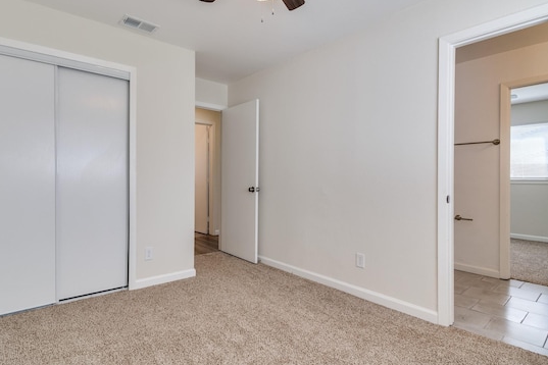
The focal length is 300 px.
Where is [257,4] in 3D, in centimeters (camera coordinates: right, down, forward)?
(-13, -136, 229)

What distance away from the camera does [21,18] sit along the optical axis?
214cm

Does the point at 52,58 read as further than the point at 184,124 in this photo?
No

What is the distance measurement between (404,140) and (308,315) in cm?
156

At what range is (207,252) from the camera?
4.21 metres

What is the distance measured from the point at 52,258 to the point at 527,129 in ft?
23.8

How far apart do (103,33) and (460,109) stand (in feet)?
12.9

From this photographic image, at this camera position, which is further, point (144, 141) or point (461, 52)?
point (461, 52)

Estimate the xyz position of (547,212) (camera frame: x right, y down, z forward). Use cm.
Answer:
(441, 49, 522)

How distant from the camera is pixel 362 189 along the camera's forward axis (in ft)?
9.02

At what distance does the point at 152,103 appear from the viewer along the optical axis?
284 cm

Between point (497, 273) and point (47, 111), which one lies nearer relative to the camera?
point (47, 111)

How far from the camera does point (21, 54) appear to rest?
2.14 metres

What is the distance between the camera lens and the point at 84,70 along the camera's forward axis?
97.3 inches

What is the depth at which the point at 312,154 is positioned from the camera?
10.4 feet

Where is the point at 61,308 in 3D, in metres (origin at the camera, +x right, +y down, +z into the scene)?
(-1.69, 1.00, 2.28)

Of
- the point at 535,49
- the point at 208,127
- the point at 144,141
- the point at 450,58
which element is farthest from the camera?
the point at 208,127

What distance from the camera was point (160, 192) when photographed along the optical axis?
2.92 meters

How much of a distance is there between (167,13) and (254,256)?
2.70 meters

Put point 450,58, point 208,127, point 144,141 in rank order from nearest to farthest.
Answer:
point 450,58
point 144,141
point 208,127

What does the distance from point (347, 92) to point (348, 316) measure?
193 centimetres

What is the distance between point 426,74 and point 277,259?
7.78 ft

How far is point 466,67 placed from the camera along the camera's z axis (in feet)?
12.1
